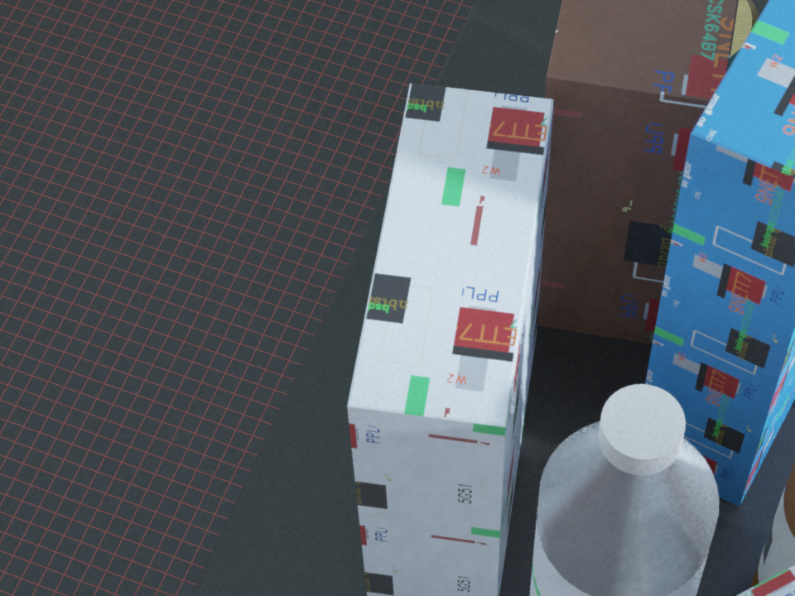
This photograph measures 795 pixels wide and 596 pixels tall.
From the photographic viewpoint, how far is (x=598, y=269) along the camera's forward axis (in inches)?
35.37

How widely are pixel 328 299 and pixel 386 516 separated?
1.112 meters

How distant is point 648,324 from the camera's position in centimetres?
93.2

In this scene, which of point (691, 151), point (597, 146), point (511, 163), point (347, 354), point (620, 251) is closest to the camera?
point (691, 151)

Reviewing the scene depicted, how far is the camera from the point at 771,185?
2.263ft

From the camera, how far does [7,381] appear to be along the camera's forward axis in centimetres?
186.5

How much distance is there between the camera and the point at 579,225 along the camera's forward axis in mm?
870

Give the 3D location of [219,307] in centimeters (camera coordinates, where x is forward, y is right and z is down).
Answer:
(190.0, -17.5, 0.9)

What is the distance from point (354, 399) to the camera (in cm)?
71.4

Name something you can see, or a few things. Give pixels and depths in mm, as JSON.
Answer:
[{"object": "bottle", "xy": [625, 504], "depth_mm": 706}]

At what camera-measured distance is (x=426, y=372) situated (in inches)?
28.32

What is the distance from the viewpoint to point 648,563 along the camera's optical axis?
721mm

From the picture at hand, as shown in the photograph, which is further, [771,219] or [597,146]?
[597,146]

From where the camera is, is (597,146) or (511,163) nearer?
(511,163)

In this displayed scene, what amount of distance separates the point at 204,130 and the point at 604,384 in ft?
3.719

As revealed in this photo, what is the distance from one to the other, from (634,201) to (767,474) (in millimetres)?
159

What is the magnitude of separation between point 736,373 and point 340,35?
131.5cm

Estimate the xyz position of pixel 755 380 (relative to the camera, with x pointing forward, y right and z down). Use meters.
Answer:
(0.803, 0.149, 0.034)
